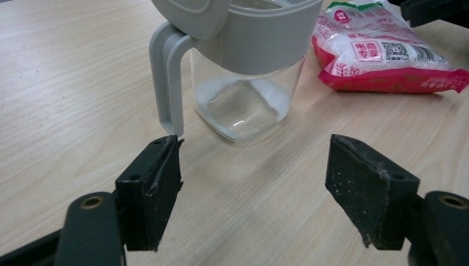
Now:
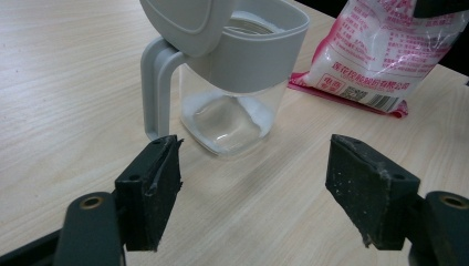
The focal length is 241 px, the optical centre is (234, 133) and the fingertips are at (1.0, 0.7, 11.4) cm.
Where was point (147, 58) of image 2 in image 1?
[155, 45]
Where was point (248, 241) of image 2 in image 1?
[269, 227]
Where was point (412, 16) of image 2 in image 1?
out of view
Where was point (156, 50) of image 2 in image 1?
[164, 36]
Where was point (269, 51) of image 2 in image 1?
[279, 28]
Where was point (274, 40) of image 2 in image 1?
[285, 15]
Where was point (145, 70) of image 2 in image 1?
[154, 58]
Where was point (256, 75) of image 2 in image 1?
[268, 55]
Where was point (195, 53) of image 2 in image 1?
[202, 35]
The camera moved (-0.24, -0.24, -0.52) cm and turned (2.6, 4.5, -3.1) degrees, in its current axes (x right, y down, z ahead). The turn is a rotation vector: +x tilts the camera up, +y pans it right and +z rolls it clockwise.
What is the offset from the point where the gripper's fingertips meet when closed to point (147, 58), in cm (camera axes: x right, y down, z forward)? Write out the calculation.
Same point in image 1: (155, 45)
Lens distortion: small
With the camera's turn undone = (155, 45) rotated by (-2.6, -4.5, 3.1) degrees = (140, 50)
Disparity in y = 50 - 58 = -8 px, too small to triangulate
Estimated depth ≈ 13.7 cm
Right of the camera = (x - centre x) * depth / focal length = (147 - 234) * 13.7 / 241 = -4.9 cm
Down from the camera = (y - centre y) * depth / focal length = (58 - 133) * 13.7 / 241 = -4.3 cm
From the fingertips = (right, down, depth) - fingertips = (-4.9, -4.3, 13.7) - (1.0, 0.7, 11.4) = (-5.9, -5.0, 2.3) cm
Would closing now pinch that exact spot? no
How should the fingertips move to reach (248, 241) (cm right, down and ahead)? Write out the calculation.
Same point in image 1: (269, 227)
Lens distortion: small
With the camera's turn undone = (269, 227) rotated by (-2.6, -4.5, 3.1) degrees = (245, 240)
Disparity in x = 245 - 248 = -3 px, too small to triangulate
Estimated depth ≈ 15.6 cm
Right of the camera = (x - centre x) * depth / focal length = (248 - 234) * 15.6 / 241 = 0.9 cm
Down from the camera = (y - centre y) * depth / focal length = (241 - 133) * 15.6 / 241 = 7.0 cm
From the fingertips = (right, down, depth) - fingertips = (0.9, 7.0, 15.6) - (1.0, 0.7, 11.4) = (-0.1, 6.3, 4.2) cm
Would closing now pinch that exact spot? no
